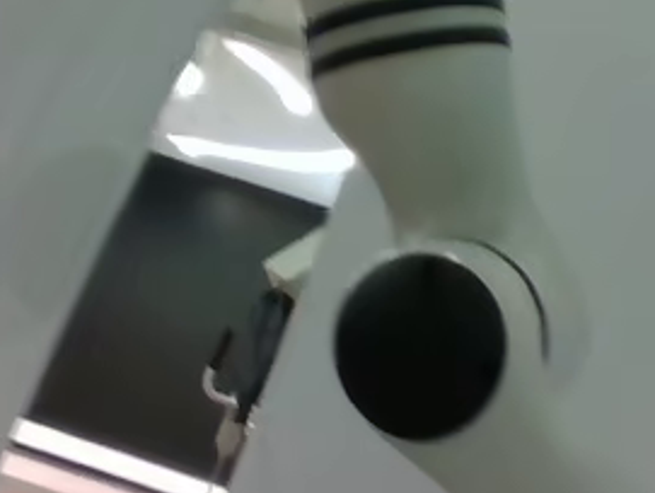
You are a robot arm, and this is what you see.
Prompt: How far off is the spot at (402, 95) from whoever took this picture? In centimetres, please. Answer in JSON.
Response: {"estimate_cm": 46.9}

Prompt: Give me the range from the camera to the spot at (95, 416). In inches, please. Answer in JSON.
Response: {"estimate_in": 176.9}

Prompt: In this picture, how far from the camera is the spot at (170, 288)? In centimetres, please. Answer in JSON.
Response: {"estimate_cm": 454.5}

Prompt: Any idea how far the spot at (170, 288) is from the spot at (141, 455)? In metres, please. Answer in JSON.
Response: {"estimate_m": 0.502}

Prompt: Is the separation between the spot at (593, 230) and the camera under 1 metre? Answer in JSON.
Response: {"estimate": true}

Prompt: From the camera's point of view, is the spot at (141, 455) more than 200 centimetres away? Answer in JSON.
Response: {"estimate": true}

